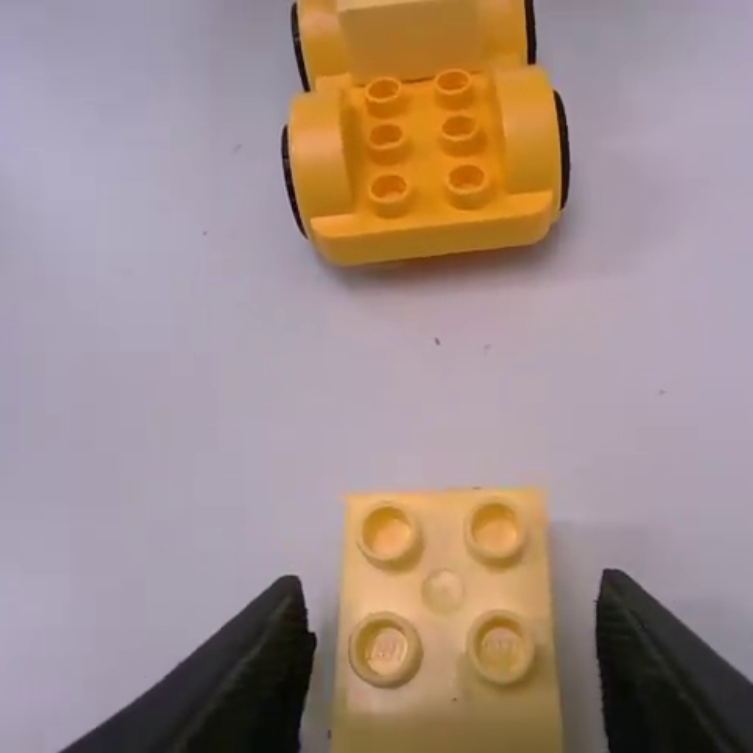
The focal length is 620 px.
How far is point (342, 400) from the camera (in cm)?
13.0
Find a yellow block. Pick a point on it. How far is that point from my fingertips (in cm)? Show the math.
Where the fingertips would meet: pixel (453, 609), depth ≈ 9.5 cm
Yellow block: pixel (444, 651), depth ≈ 8.6 cm
Forward = object depth - fingertip depth = 8.6 - 9.5 = -0.9 cm
Right of the fingertips ≈ -0.1 cm
Down from the fingertips ≈ 0.3 cm
Straight-line distance = √(forward² + right² + down²) = √((-0.9)² + (-0.1)² + 0.3²) = 1.0 cm
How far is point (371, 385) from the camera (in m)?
0.13
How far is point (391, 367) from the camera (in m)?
0.13
